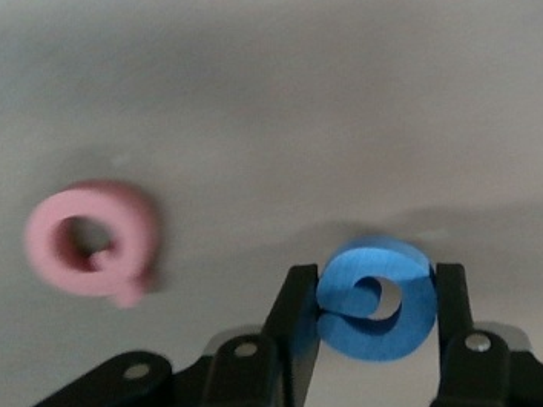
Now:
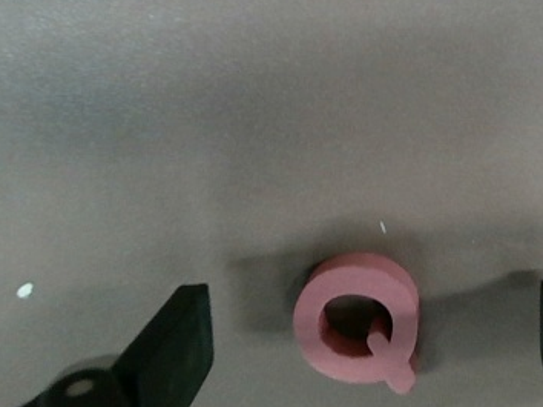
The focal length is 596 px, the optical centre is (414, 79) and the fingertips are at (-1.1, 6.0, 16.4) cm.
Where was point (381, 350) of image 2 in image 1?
[106, 268]
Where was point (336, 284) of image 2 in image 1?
[70, 204]
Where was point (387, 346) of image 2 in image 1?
[111, 265]
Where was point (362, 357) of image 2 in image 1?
[90, 272]
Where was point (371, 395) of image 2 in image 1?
[93, 308]
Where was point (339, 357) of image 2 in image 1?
[69, 269]
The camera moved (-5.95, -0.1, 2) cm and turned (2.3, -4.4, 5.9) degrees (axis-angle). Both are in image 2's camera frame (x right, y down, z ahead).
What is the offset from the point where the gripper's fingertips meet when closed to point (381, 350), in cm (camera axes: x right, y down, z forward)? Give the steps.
Match in image 1: (106, 268)
Lens distortion: small
With the camera's turn undone = (106, 268) rotated by (-2.3, 4.4, -5.9) degrees = (179, 316)
Shift in x = 179 - 381 = -202 px
Pixels from centre = 179 - 414 = -235 px
Depth = (focal length * move right - pixels from centre * move ahead) / shift = (596 * (-5.95) - (-235) * 2) / (-202) = (-3546.2 - (-470)) / (-202) = -3076.2 / (-202) = 15.2 cm
Right of the camera = (x - centre x) * depth / focal length = (381 - 414) * 15.2 / 596 = -0.8 cm
Down from the camera = (y - centre y) * depth / focal length = (350 - 79) * 15.2 / 596 = 6.9 cm
From the fingertips = (right, down, depth) - fingertips = (-0.8, 6.9, 15.2) - (-1.1, 6.0, 16.4) = (0.3, 0.9, -1.2) cm
Would closing now pinch that exact spot? yes
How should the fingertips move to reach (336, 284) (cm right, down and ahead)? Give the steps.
Match in image 1: (70, 204)
Lens distortion: small
With the camera's turn undone = (70, 204) rotated by (-2.3, 4.4, -5.9) degrees = (141, 255)
Shift in x = 141 - 336 = -195 px
Pixels from centre = 141 - 414 = -273 px
Depth = (focal length * move right - pixels from centre * move ahead) / shift = (596 * (-5.95) - (-273) * 2) / (-195) = (-3546.2 - (-546)) / (-195) = -3000.2 / (-195) = 15.4 cm
Right of the camera = (x - centre x) * depth / focal length = (336 - 414) * 15.4 / 596 = -2.0 cm
Down from the camera = (y - centre y) * depth / focal length = (284 - 79) * 15.4 / 596 = 5.3 cm
From the fingertips = (right, down, depth) - fingertips = (-2.0, 5.3, 15.4) - (-1.1, 6.0, 16.4) = (-0.9, -0.7, -1.0) cm
Would closing now pinch that exact spot? yes
